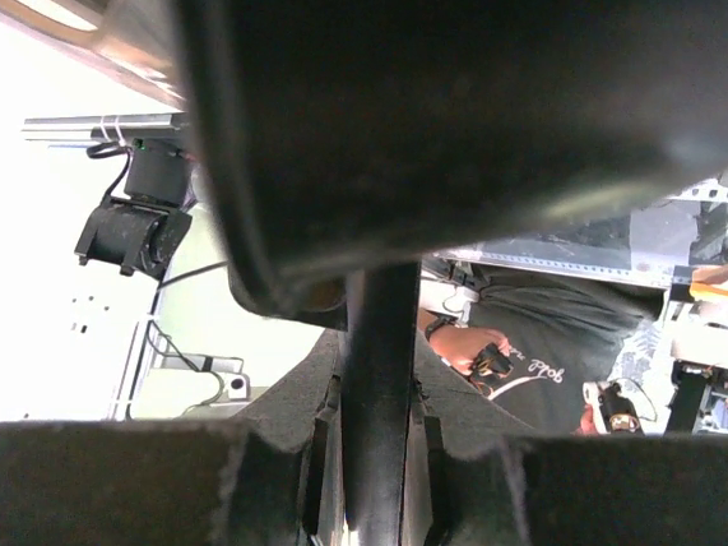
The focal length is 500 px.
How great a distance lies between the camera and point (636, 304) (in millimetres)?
934

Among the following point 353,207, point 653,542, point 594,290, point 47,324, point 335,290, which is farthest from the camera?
point 594,290

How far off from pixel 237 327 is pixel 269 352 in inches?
4.65

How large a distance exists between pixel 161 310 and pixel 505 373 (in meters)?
0.668

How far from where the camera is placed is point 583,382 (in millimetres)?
1000

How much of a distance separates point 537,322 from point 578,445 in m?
1.056

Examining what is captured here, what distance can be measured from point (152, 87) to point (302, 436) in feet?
0.462

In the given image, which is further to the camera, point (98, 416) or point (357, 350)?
point (98, 416)

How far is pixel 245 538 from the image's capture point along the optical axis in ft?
0.117

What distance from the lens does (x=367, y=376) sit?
89 mm

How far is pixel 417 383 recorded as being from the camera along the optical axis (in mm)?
99

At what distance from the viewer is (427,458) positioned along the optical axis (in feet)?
0.205

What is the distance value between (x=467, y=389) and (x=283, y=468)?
0.059 m

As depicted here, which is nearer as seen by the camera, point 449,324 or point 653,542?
point 653,542

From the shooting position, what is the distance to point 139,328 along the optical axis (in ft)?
2.980

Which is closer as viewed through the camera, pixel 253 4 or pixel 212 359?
pixel 253 4

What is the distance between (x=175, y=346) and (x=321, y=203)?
976mm

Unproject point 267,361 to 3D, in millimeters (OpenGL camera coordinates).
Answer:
(-221, -202, -1150)

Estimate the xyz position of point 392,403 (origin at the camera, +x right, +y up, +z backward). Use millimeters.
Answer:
(5, -24, -91)

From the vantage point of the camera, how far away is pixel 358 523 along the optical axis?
0.105m

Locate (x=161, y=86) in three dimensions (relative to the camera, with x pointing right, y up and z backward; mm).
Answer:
(-67, 62, -165)

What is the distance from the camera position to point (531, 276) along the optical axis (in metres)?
1.026

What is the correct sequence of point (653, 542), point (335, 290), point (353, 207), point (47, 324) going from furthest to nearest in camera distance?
point (47, 324) > point (335, 290) > point (353, 207) > point (653, 542)
